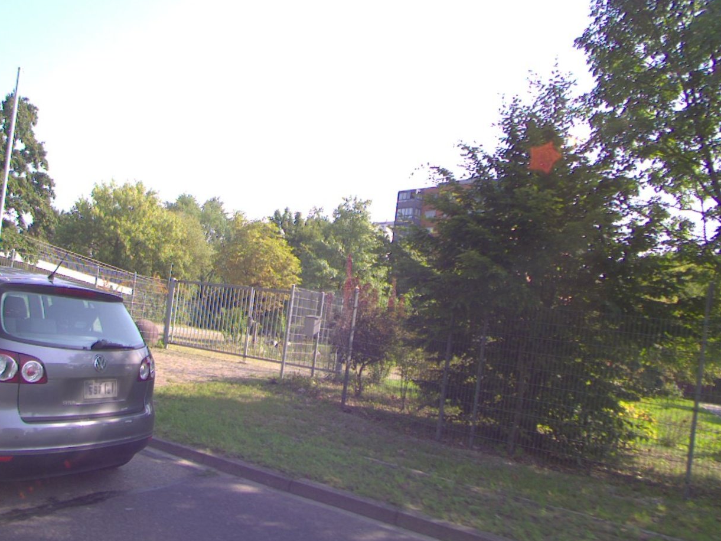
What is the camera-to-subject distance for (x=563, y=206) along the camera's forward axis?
7.13 metres

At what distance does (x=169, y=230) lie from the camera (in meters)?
51.2

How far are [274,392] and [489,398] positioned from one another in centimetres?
407

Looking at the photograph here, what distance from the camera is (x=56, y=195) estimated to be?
35.8 meters

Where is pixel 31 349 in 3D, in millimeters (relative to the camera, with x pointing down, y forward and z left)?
(447, 3258, 1958)

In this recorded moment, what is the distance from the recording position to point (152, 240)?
4894 cm

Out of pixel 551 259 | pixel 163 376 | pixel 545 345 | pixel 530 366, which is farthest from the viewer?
pixel 545 345

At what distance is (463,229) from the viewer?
7.99 metres

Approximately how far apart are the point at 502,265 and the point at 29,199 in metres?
32.2

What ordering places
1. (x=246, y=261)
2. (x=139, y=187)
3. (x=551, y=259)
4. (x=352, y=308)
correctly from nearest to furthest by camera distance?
(x=551, y=259), (x=352, y=308), (x=246, y=261), (x=139, y=187)

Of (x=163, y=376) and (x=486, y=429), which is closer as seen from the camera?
(x=163, y=376)

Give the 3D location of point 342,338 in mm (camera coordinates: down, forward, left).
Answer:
(1383, 12196, 401)

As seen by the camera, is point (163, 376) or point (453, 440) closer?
point (163, 376)

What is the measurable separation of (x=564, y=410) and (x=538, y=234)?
101 inches

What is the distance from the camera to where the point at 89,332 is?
3926 mm

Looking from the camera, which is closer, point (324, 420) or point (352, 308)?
point (324, 420)

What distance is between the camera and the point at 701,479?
8733mm

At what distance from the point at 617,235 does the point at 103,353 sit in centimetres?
803

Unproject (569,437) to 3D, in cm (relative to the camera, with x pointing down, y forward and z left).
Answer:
(226, 832, -288)

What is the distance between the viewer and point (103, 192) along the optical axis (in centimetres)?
4949

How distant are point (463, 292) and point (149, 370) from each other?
16.9 ft

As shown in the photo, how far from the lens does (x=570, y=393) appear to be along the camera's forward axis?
27.1 feet

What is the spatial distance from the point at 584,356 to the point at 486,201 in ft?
8.55
